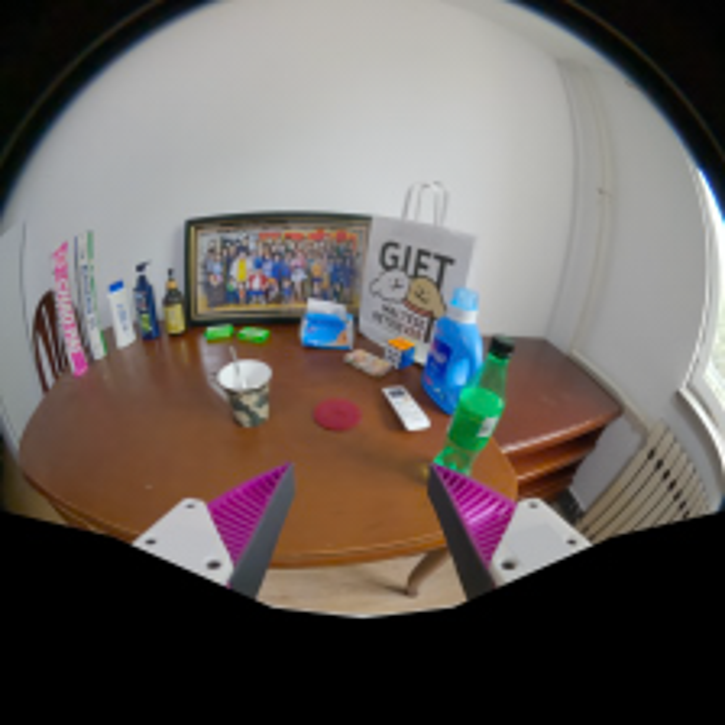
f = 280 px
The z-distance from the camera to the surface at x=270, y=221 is 755 millimeters.
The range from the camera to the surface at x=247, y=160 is 659 millimeters.
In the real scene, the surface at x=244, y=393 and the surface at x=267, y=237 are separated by 568 millimeters, point to point.
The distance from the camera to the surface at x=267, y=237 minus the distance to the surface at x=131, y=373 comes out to 231 millimeters.
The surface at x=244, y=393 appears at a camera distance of 424 millimeters.
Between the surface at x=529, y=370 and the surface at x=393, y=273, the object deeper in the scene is the surface at x=529, y=370.
